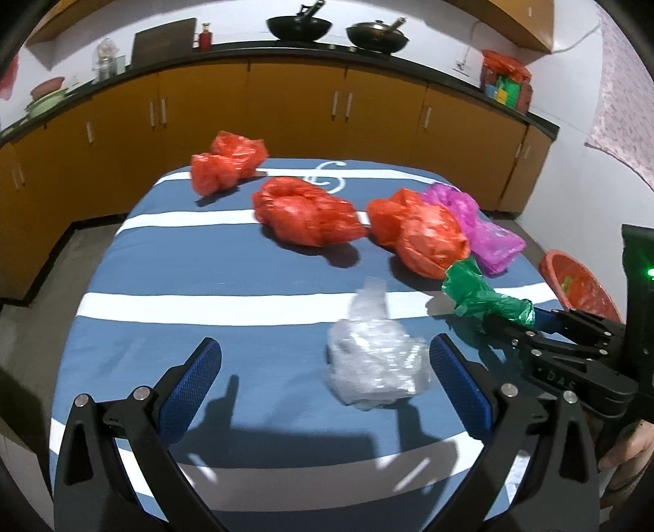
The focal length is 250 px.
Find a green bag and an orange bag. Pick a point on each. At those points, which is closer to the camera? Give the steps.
Green bag: at (475, 300), depth ≈ 16.5 cm
Orange bag: at (303, 215), depth ≈ 21.8 cm
Comparison: 16.5 < 21.8
Closer to the camera: green bag
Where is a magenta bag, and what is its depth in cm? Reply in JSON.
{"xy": [496, 246], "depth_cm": 23.0}
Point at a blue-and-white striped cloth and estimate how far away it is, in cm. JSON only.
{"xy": [271, 451], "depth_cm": 11.1}
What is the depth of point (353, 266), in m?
0.236
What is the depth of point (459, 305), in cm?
17.5
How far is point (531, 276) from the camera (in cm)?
25.8
